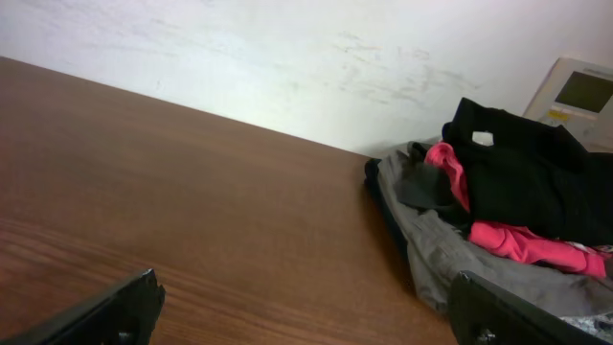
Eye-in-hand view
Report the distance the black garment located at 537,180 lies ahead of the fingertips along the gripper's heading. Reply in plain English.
Moving straight along its axis, the tool tip reaches the level of the black garment located at 537,180 after 22.4 cm.
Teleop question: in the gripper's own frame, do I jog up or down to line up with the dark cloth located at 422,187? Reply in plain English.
To aim directly at the dark cloth located at 422,187, the end effector must shift, in its own frame, down.
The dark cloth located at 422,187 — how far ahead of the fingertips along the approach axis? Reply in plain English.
The approach depth from the fingertips to the dark cloth located at 422,187 is about 26.9 cm.
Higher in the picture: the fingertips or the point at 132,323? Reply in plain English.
The fingertips are higher in the picture.
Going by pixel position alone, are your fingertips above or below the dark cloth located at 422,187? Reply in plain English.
The fingertips appear below the dark cloth located at 422,187 in the photo.
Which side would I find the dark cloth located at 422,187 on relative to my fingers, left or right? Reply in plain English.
Compared with the jaws, the dark cloth located at 422,187 is off to the right.
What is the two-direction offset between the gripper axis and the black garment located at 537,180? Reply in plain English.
The in-plane displacement from the gripper axis to the black garment located at 537,180 amounts to 24.7 cm to the right and 7.4 cm down.
